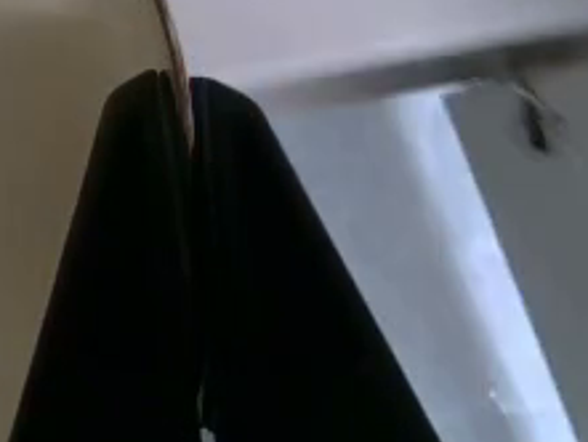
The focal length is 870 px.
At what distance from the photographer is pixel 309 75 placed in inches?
9.72

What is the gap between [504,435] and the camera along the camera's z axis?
71.0 cm

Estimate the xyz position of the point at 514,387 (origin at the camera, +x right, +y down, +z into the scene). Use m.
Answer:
(0.156, 0.121, 0.708)

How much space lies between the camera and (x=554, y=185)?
0.475m

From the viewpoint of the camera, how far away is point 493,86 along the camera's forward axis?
49.7 cm

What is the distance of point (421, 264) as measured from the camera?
68.9 centimetres

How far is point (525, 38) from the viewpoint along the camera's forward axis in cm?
25.3

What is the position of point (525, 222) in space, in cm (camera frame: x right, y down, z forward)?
(12.5, -0.1, 52.8)

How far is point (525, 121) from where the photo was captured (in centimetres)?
47.4

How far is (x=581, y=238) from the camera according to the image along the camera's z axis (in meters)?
0.470

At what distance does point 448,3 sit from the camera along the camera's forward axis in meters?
0.249
